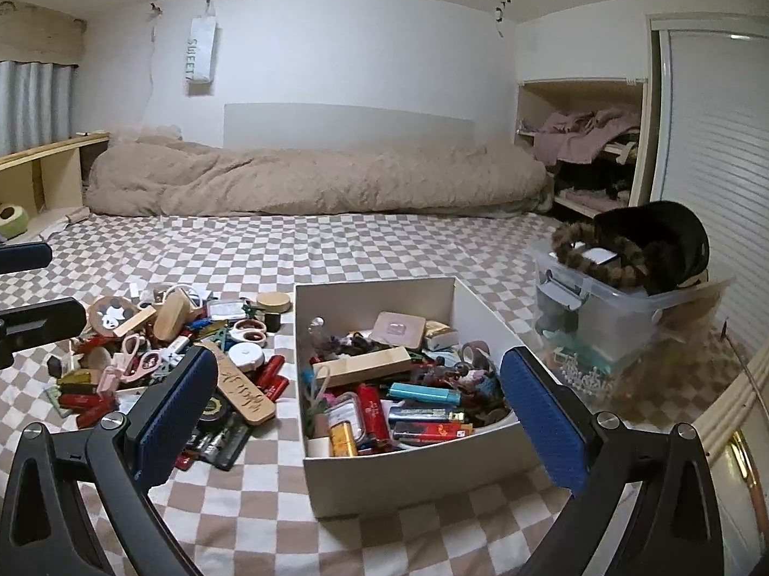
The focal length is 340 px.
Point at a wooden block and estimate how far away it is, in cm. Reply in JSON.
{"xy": [353, 370], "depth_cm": 39.6}
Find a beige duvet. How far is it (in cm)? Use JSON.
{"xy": [148, 177], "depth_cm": 104.6}
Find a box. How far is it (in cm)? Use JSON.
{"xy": [395, 480], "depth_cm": 23.7}
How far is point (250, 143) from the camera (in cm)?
135.0
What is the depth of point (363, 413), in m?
0.33
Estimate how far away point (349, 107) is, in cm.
136.1
